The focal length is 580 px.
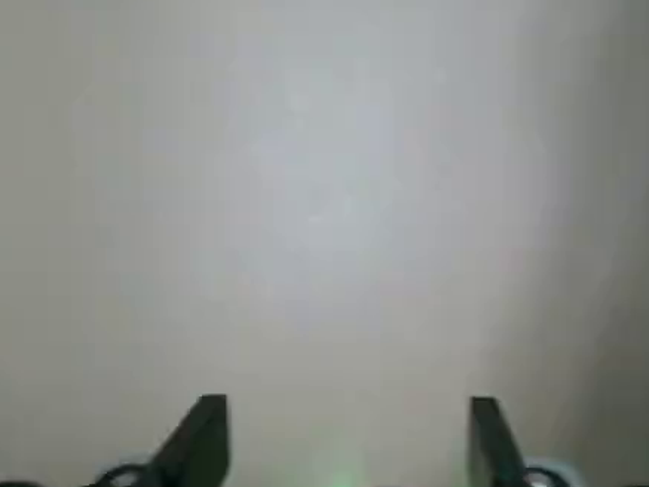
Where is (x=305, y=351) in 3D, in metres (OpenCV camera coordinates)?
(-0.021, 0.125, 0.677)

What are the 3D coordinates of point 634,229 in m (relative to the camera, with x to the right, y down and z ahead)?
(0.309, -0.014, 0.544)

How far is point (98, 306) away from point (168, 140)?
232mm

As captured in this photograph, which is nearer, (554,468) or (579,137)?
(579,137)

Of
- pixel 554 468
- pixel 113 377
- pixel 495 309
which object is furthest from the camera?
pixel 113 377

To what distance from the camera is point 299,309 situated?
25.97 inches

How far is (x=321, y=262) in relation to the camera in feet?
2.081

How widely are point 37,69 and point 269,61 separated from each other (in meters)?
0.255

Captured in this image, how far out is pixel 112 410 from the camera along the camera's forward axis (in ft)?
2.529

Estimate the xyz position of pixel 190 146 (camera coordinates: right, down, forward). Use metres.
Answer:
(-0.140, -0.103, 0.624)

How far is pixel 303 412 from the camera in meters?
0.705

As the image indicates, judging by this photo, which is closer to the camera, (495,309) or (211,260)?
(495,309)

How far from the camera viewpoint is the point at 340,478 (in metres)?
0.727

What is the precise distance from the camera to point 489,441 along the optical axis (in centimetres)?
11.9

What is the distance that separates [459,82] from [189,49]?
27.2 centimetres

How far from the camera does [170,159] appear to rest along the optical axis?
63.5cm

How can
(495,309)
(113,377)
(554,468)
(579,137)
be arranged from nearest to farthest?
1. (579,137)
2. (495,309)
3. (554,468)
4. (113,377)

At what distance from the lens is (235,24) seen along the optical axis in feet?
1.872

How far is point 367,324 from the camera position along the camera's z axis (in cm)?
64.6

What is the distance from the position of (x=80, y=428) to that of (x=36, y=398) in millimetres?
69

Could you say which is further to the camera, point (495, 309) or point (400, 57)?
point (495, 309)

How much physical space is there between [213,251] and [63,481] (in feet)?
1.413

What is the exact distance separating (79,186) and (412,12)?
41.1 centimetres
